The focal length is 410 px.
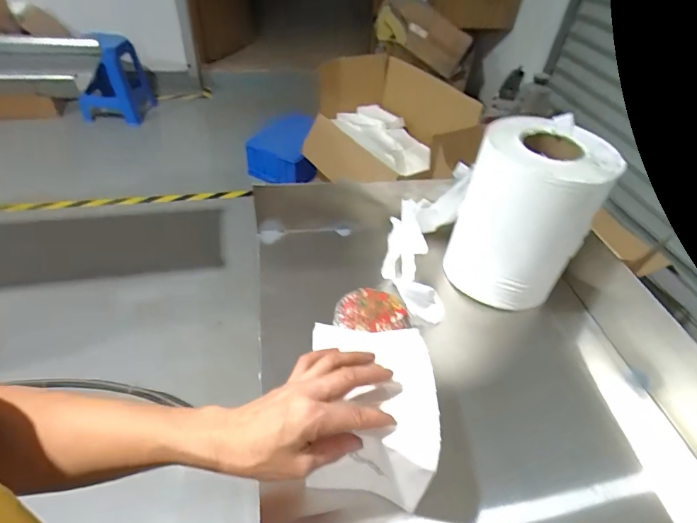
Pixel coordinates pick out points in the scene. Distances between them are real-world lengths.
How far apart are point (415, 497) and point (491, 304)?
329mm

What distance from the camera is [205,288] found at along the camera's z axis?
6.073ft

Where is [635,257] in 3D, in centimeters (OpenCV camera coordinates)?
(73.6, -1.0, 105.3)

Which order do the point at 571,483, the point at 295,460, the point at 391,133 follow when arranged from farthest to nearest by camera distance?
the point at 391,133
the point at 571,483
the point at 295,460

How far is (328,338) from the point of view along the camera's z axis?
0.437 m

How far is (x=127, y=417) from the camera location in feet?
1.066

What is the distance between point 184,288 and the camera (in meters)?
1.836

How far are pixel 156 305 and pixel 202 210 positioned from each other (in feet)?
2.100

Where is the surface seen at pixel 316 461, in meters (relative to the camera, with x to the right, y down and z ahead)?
(-0.025, 0.160, 0.327)

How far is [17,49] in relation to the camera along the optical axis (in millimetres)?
1175

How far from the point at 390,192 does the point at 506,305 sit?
27.9cm

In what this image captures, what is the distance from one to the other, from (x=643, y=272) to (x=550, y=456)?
0.677 metres

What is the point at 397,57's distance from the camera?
6.705ft

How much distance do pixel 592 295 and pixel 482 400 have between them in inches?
21.55

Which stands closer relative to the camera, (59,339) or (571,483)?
(571,483)

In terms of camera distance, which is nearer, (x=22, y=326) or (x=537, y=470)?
(x=537, y=470)

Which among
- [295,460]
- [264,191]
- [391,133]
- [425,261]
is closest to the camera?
[295,460]

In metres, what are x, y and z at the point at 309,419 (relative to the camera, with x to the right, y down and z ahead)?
(-0.029, 0.120, 0.311)

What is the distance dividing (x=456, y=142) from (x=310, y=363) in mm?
1183

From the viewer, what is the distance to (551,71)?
2.158 metres

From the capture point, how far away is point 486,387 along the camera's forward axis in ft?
3.520

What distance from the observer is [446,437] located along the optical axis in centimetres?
57.9

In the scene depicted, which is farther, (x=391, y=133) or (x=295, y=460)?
(x=391, y=133)
